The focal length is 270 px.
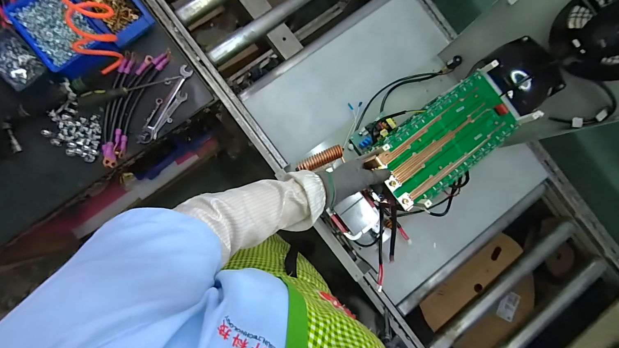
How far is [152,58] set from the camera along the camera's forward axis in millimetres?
696

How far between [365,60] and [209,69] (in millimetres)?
444

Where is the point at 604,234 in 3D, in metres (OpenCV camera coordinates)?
(0.881, 0.181, 0.791)

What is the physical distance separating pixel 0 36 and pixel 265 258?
2.725ft

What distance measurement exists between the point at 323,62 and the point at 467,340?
1013mm

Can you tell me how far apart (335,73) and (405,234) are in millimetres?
489

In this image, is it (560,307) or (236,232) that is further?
(560,307)

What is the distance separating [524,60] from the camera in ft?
1.828

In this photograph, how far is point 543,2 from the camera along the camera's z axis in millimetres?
481

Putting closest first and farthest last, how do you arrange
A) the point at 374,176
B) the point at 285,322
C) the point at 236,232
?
the point at 285,322
the point at 236,232
the point at 374,176

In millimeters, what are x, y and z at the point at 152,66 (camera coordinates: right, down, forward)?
(-407, -279, 690)

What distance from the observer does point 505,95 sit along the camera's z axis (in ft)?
1.771

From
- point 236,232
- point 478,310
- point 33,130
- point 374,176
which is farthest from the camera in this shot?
point 478,310

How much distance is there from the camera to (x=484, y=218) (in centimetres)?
78.2

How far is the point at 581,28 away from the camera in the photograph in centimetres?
45.5

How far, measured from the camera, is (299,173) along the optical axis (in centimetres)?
44.4

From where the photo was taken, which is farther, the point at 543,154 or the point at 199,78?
the point at 543,154

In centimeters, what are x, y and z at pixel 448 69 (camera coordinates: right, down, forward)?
(38.0, -28.5, 72.5)

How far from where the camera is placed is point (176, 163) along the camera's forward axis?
1.064 m

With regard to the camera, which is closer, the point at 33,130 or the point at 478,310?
the point at 33,130

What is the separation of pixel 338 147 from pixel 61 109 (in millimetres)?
682

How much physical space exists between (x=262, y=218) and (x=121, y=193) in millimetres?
881

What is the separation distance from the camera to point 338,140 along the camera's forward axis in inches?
28.31
